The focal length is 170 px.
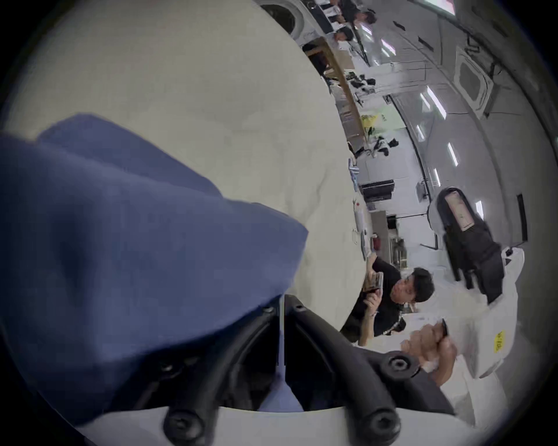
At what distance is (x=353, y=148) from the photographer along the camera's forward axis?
3685 mm

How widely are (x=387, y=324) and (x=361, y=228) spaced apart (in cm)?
77.3

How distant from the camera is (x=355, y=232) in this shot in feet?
1.730

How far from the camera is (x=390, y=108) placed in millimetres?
3532

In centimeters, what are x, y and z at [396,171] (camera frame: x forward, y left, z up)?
(393.4, -345.4, 154.1)

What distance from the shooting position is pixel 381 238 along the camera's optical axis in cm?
303.0

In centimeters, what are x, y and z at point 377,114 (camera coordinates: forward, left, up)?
(373.0, -300.0, 332.3)

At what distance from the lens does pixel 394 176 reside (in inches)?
155.63

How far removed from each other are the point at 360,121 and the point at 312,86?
165.0 centimetres

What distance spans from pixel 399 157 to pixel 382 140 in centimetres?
145.6

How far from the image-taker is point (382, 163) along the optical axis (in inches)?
158.53

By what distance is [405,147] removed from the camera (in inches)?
155.67

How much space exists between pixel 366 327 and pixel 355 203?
0.731 meters

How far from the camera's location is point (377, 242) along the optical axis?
304.1cm

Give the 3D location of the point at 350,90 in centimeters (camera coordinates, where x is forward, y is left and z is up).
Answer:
(115.1, -67.6, 126.8)

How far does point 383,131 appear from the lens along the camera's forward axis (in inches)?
142.11
